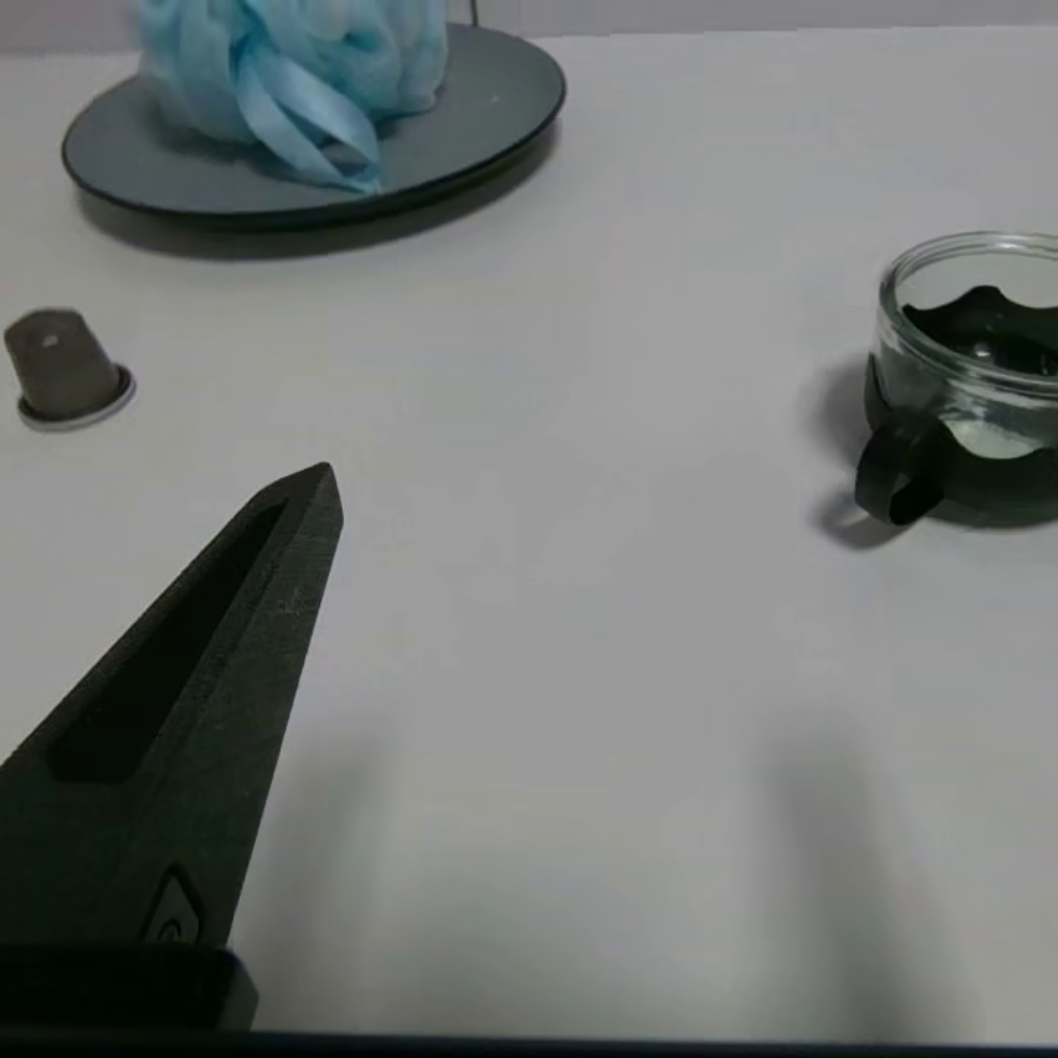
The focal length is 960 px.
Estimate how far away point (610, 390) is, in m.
0.32
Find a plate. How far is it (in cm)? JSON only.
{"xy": [492, 102], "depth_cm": 48.0}
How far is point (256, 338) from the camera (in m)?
0.34
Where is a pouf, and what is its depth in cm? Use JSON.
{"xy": [296, 58], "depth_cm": 39.2}
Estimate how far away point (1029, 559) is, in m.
0.25
